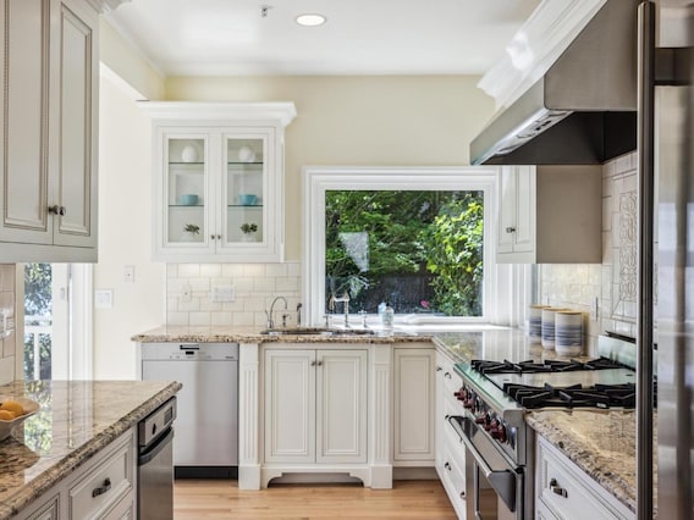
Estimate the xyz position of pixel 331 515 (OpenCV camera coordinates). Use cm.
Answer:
(-8, 140, 326)

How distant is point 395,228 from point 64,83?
277 cm

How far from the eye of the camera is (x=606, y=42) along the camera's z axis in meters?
1.38

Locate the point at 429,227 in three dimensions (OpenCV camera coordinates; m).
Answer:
(0.61, -0.24, 4.40)

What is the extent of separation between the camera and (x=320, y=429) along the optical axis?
12.0ft

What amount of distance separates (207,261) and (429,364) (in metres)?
1.61

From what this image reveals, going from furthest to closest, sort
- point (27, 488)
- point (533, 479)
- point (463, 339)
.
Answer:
1. point (463, 339)
2. point (533, 479)
3. point (27, 488)

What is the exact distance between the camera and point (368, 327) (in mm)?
4168

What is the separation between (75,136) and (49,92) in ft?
0.67

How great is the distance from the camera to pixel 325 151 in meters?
4.29

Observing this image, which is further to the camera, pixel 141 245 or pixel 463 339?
pixel 141 245

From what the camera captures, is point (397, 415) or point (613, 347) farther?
point (397, 415)

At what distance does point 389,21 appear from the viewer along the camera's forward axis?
333cm

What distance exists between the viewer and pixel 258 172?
4022mm

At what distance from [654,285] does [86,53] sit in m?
2.10

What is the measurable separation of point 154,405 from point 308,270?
232 centimetres

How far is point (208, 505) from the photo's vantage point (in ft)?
11.1

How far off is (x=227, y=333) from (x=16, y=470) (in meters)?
2.38

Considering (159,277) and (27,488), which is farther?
(159,277)

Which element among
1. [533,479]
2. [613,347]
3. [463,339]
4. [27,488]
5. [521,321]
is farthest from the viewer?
[521,321]

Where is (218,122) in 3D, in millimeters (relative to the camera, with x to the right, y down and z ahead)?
(-859, -916, 3971)

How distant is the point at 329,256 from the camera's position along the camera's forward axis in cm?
439

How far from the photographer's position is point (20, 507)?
119 cm
